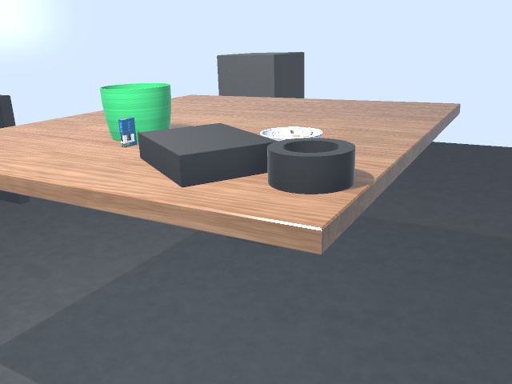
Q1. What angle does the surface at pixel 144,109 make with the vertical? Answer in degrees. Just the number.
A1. 4

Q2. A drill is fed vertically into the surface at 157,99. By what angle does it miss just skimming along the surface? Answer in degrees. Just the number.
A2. 2

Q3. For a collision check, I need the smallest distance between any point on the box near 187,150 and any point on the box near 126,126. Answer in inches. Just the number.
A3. 4

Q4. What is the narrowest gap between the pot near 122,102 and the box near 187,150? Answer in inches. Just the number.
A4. 5

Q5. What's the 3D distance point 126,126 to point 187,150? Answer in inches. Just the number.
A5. 11

